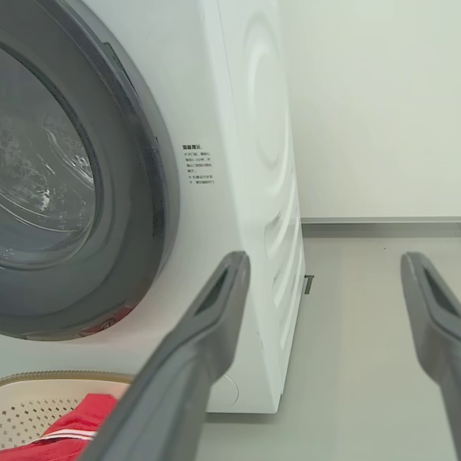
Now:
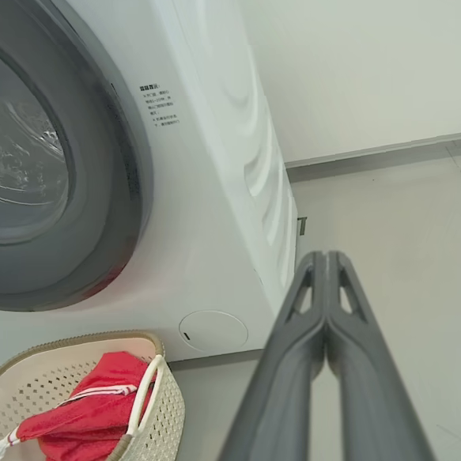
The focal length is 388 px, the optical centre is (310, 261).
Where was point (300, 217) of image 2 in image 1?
[308, 275]
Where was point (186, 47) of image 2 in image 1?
[233, 113]
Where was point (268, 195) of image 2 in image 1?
[282, 256]
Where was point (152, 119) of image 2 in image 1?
[188, 176]
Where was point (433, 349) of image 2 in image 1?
[429, 442]
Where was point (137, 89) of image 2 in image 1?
[180, 147]
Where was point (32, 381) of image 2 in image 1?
[8, 409]
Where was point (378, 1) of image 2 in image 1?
[415, 84]
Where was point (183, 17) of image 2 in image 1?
[234, 84]
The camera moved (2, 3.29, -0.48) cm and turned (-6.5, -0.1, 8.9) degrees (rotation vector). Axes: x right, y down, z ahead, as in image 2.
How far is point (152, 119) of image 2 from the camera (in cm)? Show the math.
Match in image 1: (188, 176)
Lens distortion: small
Without the rotation = (188, 176) rotated by (6.5, 0.1, -8.9) degrees = (170, 149)
Disparity in y = 149 - 119 = 30 px
Pixels from centre = 149 - 261 = -112 px
Depth = (focal length × move down - pixels from centre × move ahead) / disparity = (388 × 3.29 - (-112) × (-0.48)) / 30 = (1276.52 - 53.76) / 30 = 1222.76 / 30 = 40.8 cm
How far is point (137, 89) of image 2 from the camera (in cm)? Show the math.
Match in image 1: (180, 147)
Lens distortion: small
Without the rotation = (180, 147) rotated by (6.5, 0.1, -8.9) degrees = (156, 120)
Disparity in y = 120 - 89 = 31 px
Pixels from centre = 120 - 261 = -141 px
Depth = (focal length × move down - pixels from centre × move ahead) / disparity = (388 × 3.29 - (-141) × (-0.48)) / 31 = (1276.52 - 67.68) / 31 = 1208.84 / 31 = 39.0 cm
